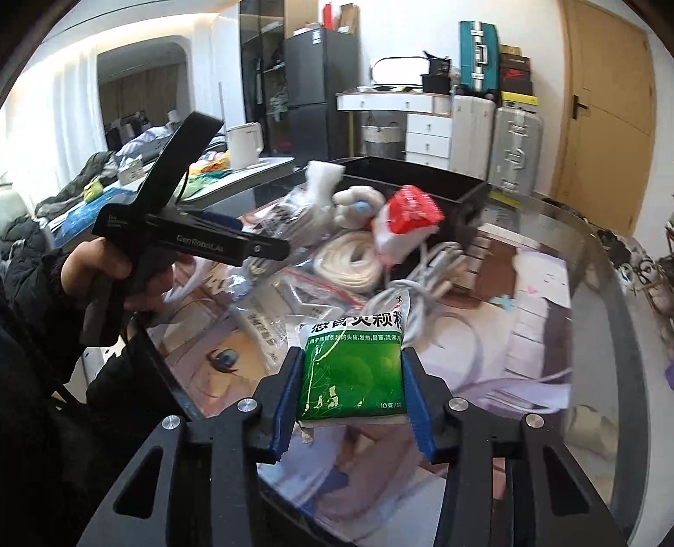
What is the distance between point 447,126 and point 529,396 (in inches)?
78.07

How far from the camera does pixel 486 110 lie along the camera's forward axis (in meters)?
1.328

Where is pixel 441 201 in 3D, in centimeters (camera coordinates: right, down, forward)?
(8.9, -6.4, 21.1)

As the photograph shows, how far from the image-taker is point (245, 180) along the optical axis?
40.62 inches

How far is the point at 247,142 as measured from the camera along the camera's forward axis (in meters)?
1.102

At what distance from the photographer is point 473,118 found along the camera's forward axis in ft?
4.656

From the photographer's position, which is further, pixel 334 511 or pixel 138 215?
pixel 138 215

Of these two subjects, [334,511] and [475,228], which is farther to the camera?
[475,228]

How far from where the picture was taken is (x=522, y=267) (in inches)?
9.79

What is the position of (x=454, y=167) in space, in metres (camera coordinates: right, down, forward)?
(0.855, -0.807, 1.720)

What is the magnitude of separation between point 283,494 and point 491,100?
82.87 inches

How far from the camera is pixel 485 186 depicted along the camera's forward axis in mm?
267

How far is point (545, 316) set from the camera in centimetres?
18.6

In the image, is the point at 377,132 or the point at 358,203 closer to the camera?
the point at 358,203

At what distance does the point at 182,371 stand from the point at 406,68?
2.589 metres

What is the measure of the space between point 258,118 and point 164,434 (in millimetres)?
3323

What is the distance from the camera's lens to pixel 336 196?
0.239 metres

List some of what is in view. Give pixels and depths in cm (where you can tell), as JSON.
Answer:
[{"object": "black box", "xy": [443, 186], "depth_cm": 31.1}, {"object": "desk", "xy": [606, 337]}]
